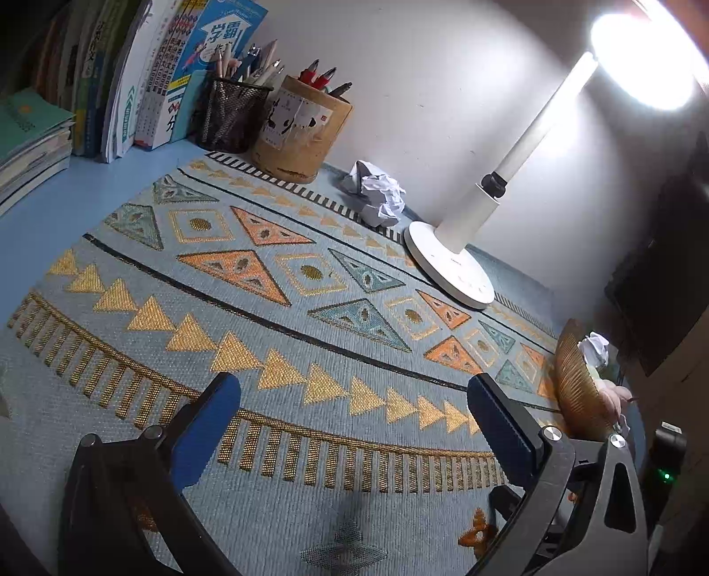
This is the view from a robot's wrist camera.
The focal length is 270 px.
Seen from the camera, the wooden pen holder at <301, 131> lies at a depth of 26.0 centimetres.
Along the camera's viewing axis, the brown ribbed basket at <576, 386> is 24.1 centimetres out.
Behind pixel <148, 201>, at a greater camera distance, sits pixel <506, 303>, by 23.9 centimetres.
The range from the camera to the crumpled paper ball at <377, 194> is 30.8 centimetres.
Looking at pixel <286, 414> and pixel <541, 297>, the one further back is pixel <541, 297>.
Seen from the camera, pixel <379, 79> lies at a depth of 28.4 centimetres.
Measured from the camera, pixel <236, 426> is 11.0 centimetres away.
